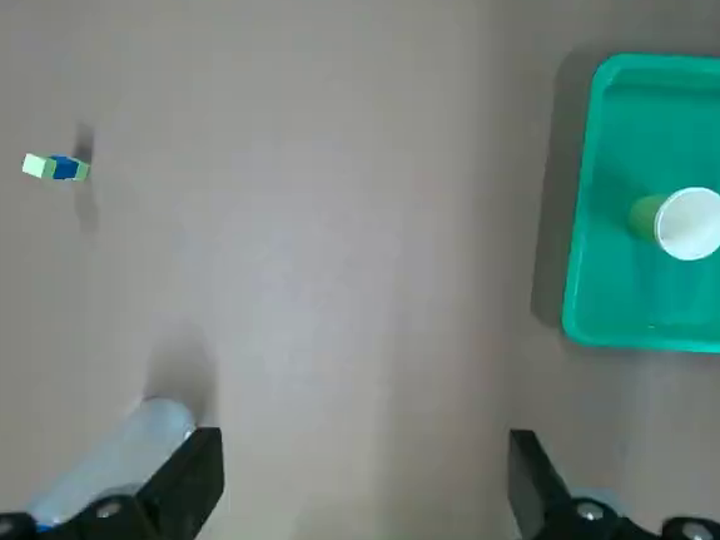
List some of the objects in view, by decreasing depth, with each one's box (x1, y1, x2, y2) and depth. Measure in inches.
1. translucent plastic bottle: [26, 398, 195, 526], 22.2 in
2. blue and green block: [23, 154, 89, 182], 20.9 in

